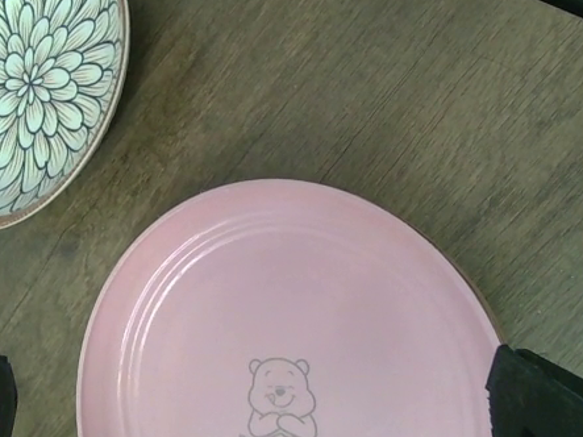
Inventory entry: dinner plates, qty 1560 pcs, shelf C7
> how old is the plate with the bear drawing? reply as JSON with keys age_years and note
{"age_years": null, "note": "can't tell age from a photo"}
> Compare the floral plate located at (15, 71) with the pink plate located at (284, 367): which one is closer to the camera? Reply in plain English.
Should be the pink plate.
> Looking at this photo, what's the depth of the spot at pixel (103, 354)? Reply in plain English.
Roughly 0.256m from the viewpoint.
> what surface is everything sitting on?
It's a brownish surface with a wood grain.
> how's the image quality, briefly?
a bit soft and grainy, but usable
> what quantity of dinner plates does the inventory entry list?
1560 pcs
